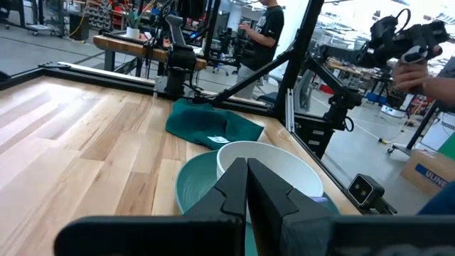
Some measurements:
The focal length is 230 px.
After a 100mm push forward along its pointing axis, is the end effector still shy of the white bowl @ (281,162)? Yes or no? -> Yes.
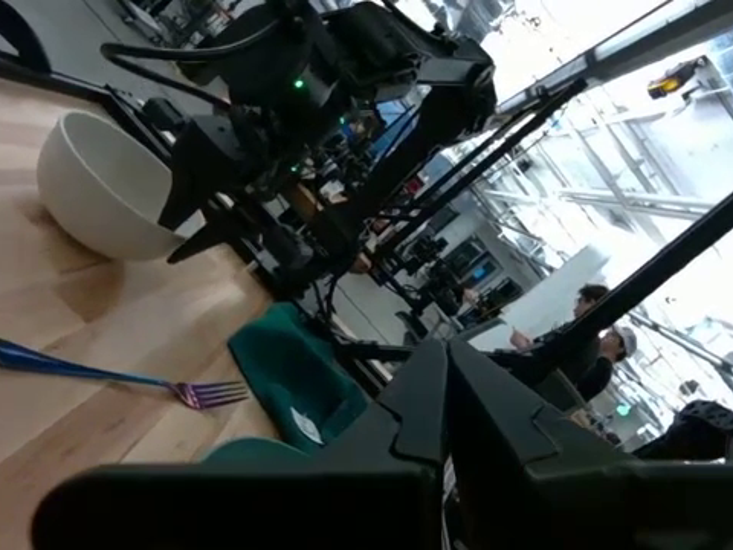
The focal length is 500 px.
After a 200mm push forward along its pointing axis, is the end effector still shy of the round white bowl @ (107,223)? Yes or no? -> Yes.
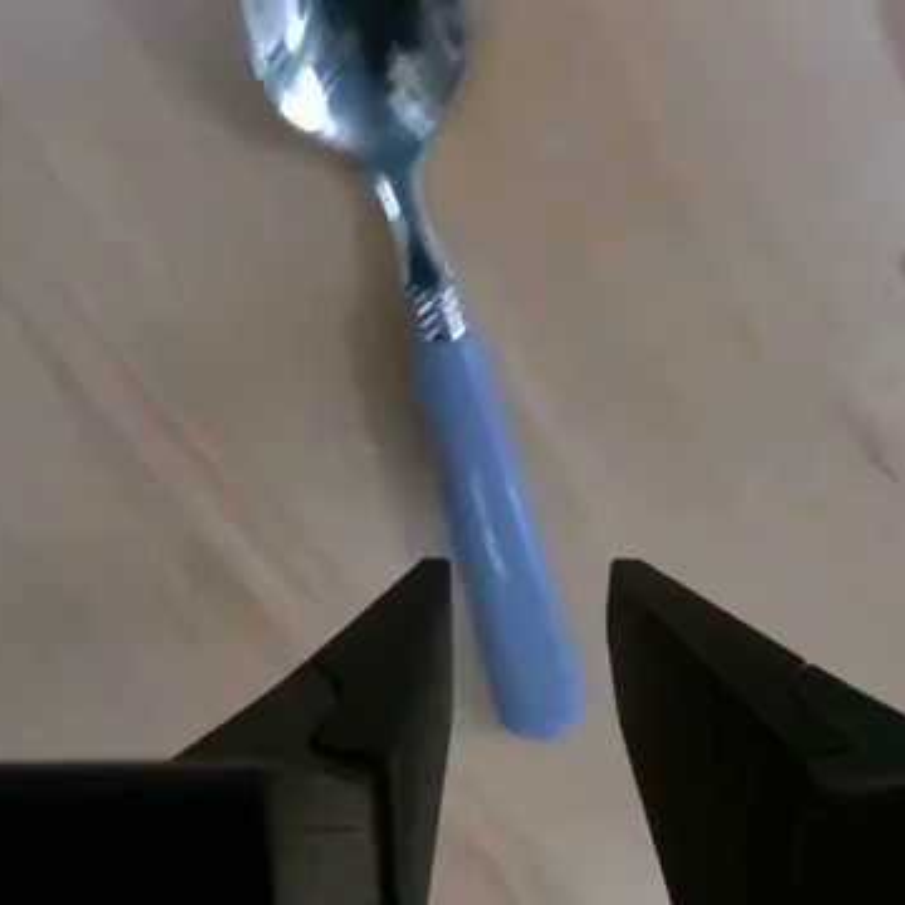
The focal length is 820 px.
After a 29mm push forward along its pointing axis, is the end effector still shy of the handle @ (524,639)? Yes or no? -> Yes.
